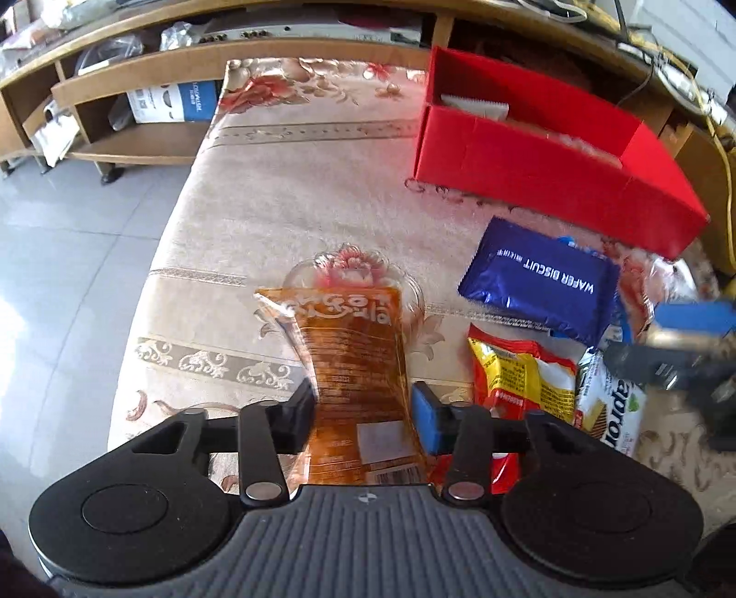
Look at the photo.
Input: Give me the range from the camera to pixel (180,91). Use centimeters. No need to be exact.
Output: 46 centimetres
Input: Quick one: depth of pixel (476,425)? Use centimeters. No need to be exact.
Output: 9 centimetres
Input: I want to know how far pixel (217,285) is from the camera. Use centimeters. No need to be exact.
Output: 20 centimetres
